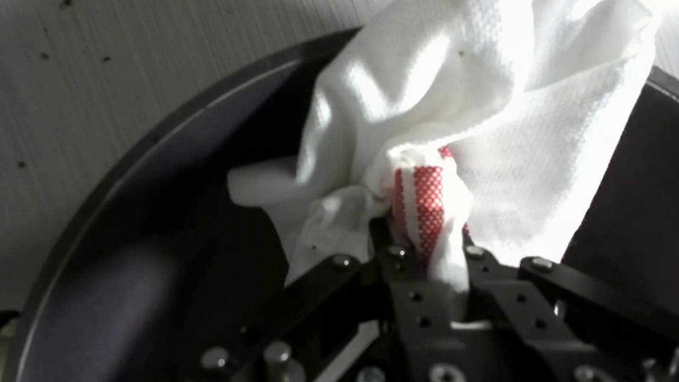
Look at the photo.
Operator: If you measured from the camera, would pixel (163, 158) or the pan near (132, 286) be closer? Reply in plain English.
Robot: Pixel (163, 158), it seems.
Operator: Camera-to-towel near (440, 116) range? I need it in cm. Reply in plain English.
Robot: That's 15 centimeters.
Operator: What is the depth value of pixel (53, 253)? I need it in cm. Reply in plain English.
Robot: It's about 13 centimeters away.
Operator: distance from camera to pixel (645, 214)? I need it in cm. Reply in plain English.
Robot: The camera is 18 centimeters from pixel (645, 214).
Operator: Using depth, how far is the pan near (132, 286) from the towel near (440, 116)? I need it in cm. Reply in plain English.
Robot: Roughly 14 centimeters.
Operator: How far apart, point to point, are pixel (204, 161) and pixel (53, 253)? I need it in cm. Reply in plain English.
Robot: 6 centimeters
Operator: Would pixel (124, 194) be more than 6.4 centimeters from the camera in this shot? Return a boolean.
Robot: true
Operator: Quick one: depth of pixel (204, 161)? I need it in cm. Reply in plain English.
Robot: 16 centimeters, roughly.
